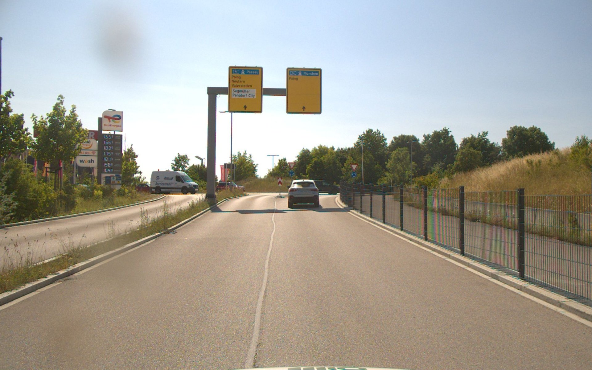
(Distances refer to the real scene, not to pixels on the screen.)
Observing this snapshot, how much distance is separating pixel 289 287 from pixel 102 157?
30723 mm

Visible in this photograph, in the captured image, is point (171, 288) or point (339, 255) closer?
point (171, 288)

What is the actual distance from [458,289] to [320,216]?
1474 centimetres

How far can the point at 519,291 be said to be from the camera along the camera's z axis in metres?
7.06

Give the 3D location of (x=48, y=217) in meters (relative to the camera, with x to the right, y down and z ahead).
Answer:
(-10.32, 1.38, 20.34)

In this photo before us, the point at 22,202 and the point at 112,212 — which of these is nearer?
the point at 22,202

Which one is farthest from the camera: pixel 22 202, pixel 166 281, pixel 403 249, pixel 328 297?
pixel 22 202

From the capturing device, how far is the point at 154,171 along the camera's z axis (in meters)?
59.4

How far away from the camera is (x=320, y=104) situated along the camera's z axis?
111 feet

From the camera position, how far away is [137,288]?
24.3 ft

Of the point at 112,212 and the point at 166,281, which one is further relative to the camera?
the point at 112,212

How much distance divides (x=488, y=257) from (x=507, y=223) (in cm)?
848

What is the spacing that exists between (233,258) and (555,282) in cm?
593

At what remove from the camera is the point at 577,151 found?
26.4 m

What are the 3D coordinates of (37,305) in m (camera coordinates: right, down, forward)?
(-3.38, 1.51, 6.38)

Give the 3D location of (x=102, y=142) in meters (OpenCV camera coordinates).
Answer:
(-13.85, -2.63, 34.78)

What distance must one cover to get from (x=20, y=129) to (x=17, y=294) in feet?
46.3

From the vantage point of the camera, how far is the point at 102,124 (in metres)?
34.8

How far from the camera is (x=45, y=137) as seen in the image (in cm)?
2439

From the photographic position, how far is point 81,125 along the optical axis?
27.1 metres

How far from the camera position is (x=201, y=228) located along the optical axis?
57.1 ft

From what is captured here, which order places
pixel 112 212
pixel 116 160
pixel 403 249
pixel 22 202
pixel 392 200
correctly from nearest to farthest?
1. pixel 403 249
2. pixel 392 200
3. pixel 22 202
4. pixel 112 212
5. pixel 116 160

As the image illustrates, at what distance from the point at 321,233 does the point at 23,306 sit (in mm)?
9511
